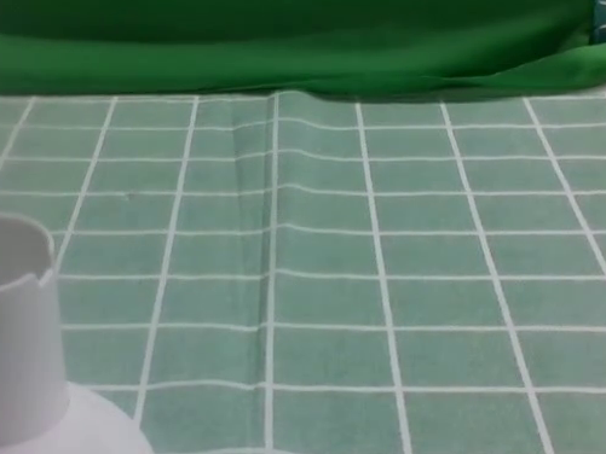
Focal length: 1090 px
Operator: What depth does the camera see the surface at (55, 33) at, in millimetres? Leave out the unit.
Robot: 678
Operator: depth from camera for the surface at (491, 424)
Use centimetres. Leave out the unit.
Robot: 39.3
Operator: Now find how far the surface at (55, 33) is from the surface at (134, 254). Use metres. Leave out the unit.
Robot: 0.236
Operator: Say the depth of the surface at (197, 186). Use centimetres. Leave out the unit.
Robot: 55.6
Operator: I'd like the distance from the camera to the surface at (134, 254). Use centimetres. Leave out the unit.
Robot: 49.6
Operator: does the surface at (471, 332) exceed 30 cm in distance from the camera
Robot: yes
